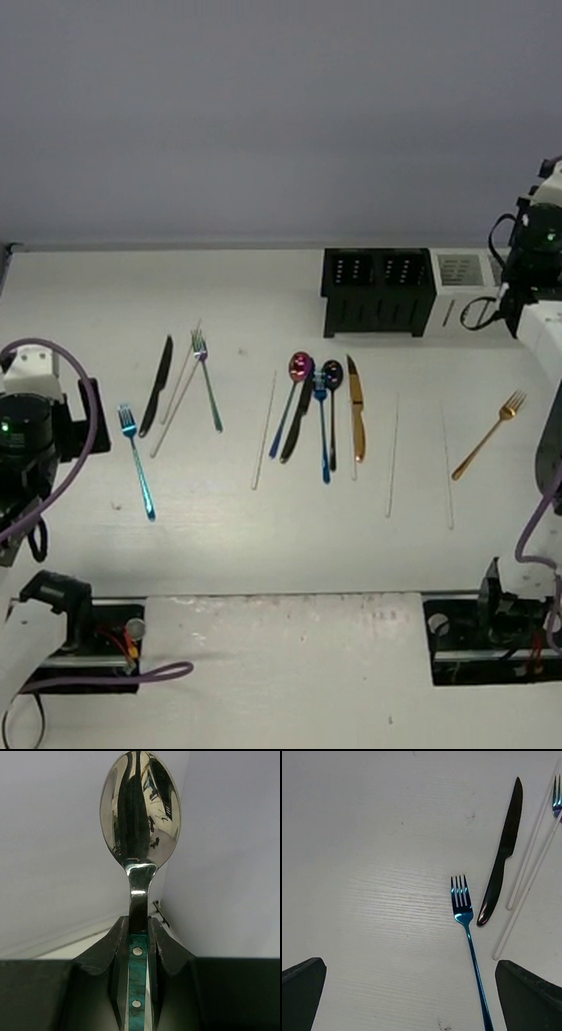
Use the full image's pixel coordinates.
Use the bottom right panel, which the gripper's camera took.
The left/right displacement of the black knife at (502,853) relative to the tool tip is 0.108 m to the right.
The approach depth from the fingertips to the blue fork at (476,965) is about 0.108 m.
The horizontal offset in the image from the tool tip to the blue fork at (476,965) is 0.071 m to the right.
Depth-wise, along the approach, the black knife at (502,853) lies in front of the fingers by 0.232 m.
